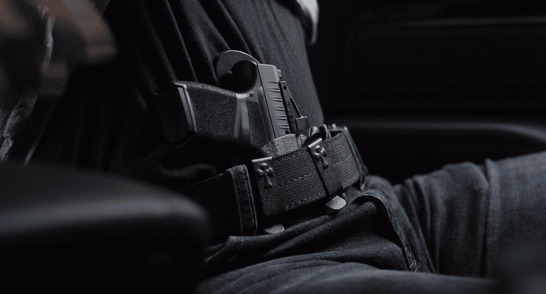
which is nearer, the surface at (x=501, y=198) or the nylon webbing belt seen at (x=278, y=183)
the nylon webbing belt seen at (x=278, y=183)
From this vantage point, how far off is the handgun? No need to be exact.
43 cm
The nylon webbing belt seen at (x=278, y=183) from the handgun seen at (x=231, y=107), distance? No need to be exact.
8 cm
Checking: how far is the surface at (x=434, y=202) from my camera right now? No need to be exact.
60 cm
